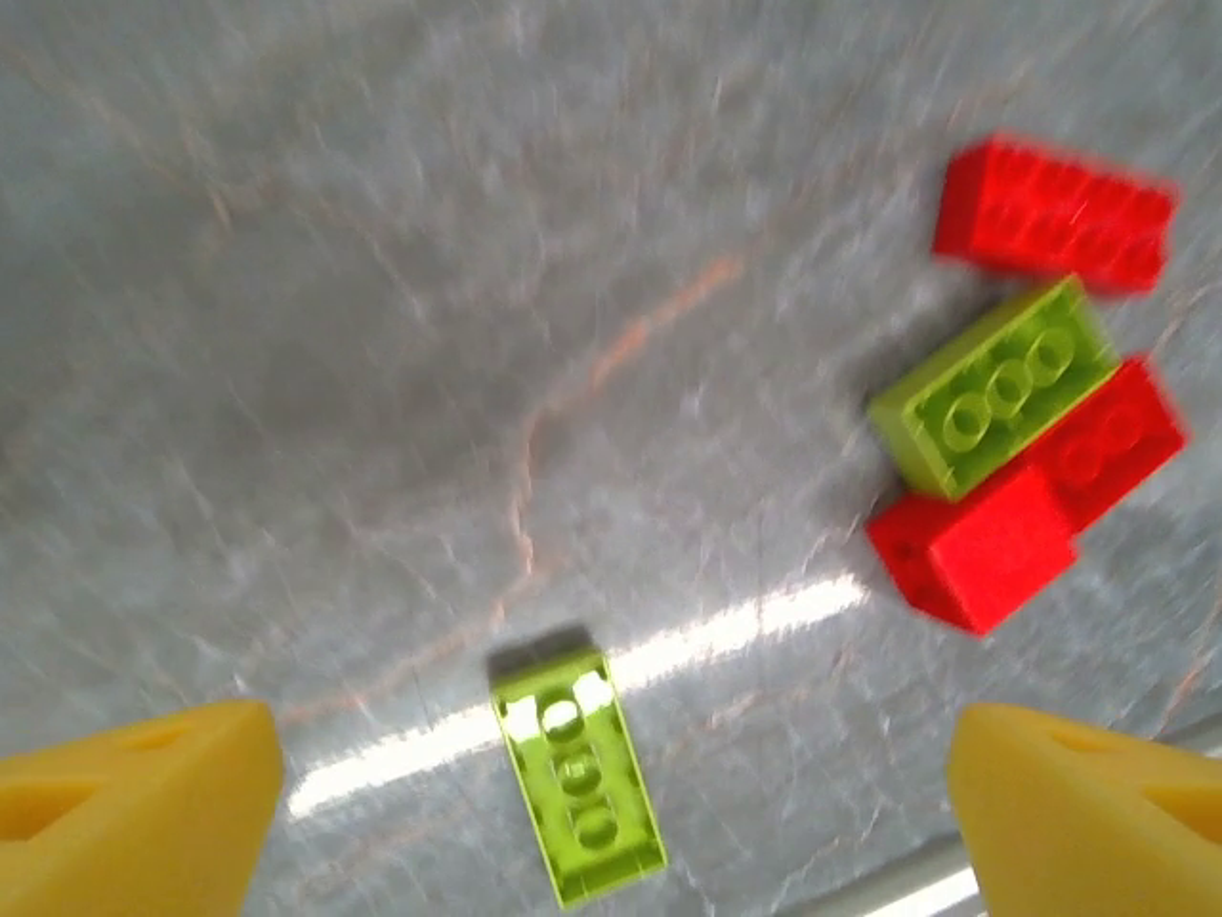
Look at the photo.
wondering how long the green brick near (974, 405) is 6.7 centimeters
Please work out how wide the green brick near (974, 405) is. 3.5 centimeters
